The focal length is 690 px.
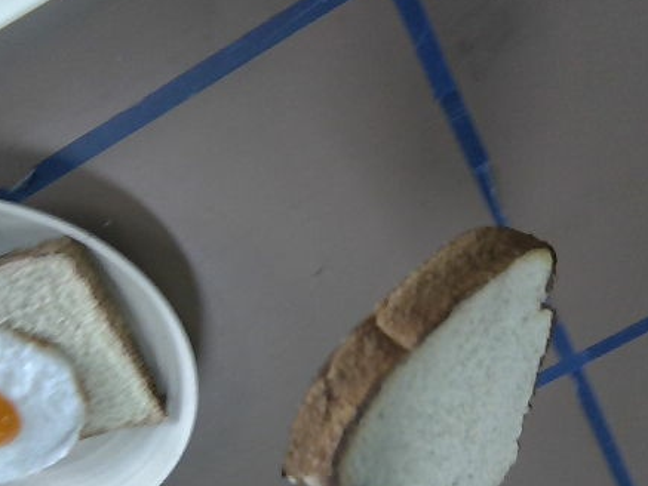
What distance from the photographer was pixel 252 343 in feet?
1.16

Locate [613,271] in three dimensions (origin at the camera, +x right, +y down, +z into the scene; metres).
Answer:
(0.152, 0.015, 0.365)

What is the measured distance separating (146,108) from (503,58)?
0.16m

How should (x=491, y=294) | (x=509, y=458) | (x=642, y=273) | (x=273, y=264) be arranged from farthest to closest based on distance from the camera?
1. (x=642, y=273)
2. (x=273, y=264)
3. (x=509, y=458)
4. (x=491, y=294)

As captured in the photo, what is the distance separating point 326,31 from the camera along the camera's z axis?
0.29 meters

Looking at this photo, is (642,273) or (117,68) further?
(642,273)

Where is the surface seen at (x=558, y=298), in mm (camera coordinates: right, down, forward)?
(125, 30, 367)

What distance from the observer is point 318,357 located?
14.25 inches

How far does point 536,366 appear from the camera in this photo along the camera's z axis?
7.23 inches

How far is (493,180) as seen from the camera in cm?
33.2

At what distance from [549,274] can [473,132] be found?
0.16 metres

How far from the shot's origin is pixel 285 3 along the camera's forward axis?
284mm

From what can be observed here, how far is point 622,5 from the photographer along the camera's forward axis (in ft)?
1.00

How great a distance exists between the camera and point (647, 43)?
315mm

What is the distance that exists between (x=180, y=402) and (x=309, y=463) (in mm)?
210

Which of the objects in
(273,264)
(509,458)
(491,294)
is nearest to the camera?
(491,294)

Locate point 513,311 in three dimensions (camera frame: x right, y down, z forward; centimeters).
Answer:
(4.6, 1.7, 16.6)

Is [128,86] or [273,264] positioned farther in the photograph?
[273,264]

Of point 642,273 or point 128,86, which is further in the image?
point 642,273

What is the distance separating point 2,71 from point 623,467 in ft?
1.35

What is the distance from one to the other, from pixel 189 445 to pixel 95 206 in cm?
14.8

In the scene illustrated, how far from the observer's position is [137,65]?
11.25 inches

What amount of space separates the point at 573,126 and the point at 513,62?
0.04 m
